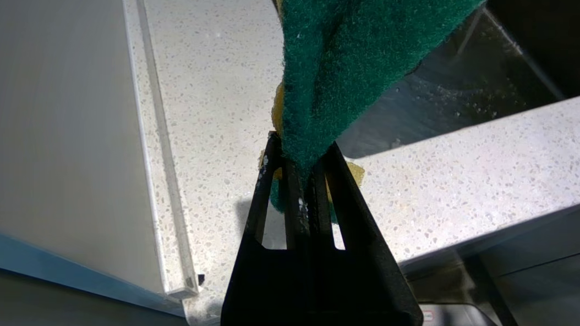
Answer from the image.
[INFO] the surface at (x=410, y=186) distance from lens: 34.3 centimeters
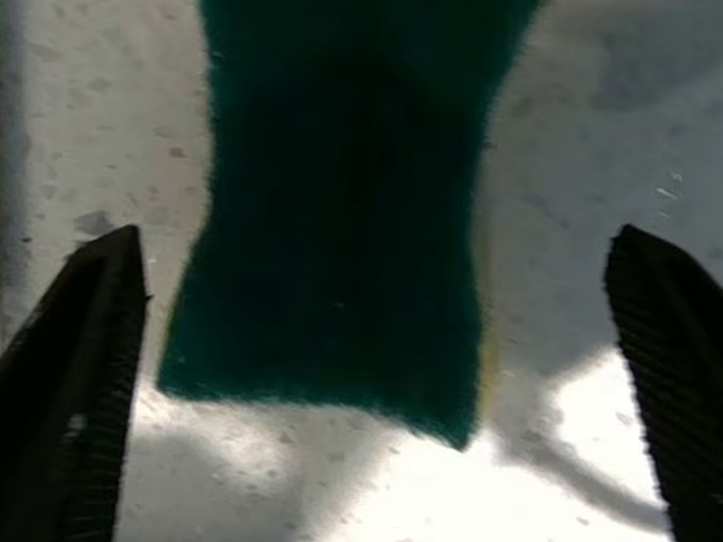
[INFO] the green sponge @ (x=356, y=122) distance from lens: 15.0 centimeters
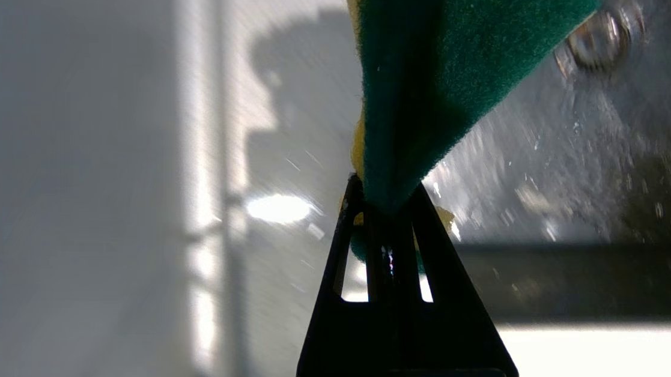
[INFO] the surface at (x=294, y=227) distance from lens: 32.5 centimeters
